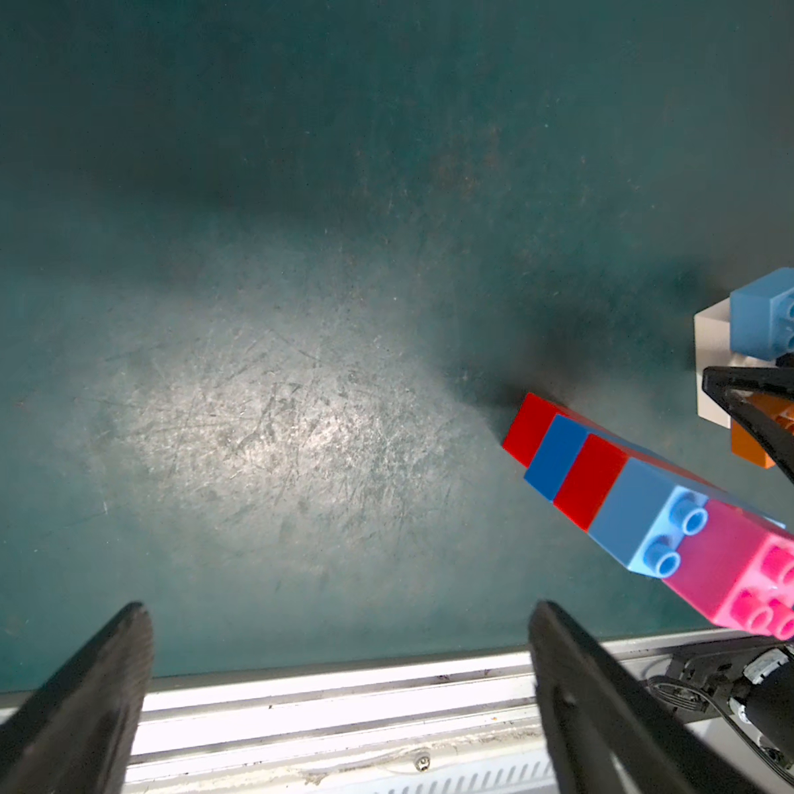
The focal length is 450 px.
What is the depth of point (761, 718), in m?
0.337
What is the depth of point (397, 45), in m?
0.167
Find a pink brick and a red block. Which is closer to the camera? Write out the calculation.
Pink brick: at (749, 569), depth ≈ 13.4 cm
Red block: at (524, 439), depth ≈ 21.9 cm
Comparison: 13.4 < 21.9
Closer: pink brick
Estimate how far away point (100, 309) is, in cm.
17.0
